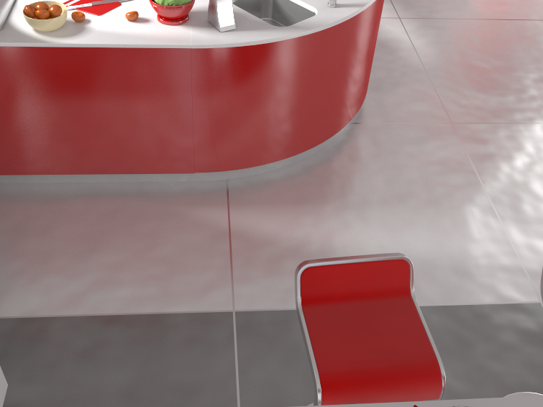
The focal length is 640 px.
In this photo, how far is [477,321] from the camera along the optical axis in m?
3.01

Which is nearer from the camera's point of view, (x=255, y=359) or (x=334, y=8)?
(x=255, y=359)

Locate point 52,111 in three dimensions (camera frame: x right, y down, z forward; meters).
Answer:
(-1.10, -0.46, 3.20)

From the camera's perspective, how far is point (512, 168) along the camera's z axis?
12.8ft

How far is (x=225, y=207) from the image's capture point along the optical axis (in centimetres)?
349

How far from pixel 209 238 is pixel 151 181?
561 millimetres

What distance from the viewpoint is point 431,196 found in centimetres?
366

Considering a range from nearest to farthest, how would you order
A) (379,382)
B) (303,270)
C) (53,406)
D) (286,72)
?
(379,382), (303,270), (53,406), (286,72)

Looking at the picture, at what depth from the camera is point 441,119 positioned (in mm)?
4247

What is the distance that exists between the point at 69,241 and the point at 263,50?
53.9 inches

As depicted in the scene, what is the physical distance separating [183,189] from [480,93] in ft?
7.54

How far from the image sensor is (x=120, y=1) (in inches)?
130

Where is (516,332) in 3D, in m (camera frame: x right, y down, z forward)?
(1.14, 0.60, 2.98)

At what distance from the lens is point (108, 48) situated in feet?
9.82

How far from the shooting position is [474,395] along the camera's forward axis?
2.71 meters

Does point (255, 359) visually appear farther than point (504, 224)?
No

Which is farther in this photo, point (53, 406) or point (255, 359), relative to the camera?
point (255, 359)

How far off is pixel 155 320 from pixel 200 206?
794 mm

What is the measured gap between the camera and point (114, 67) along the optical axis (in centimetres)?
307

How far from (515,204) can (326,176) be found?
108 cm

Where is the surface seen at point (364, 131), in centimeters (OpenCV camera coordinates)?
(59, -46, 409)

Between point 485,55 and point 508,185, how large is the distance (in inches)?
61.5

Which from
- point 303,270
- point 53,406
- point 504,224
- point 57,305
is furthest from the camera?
point 504,224
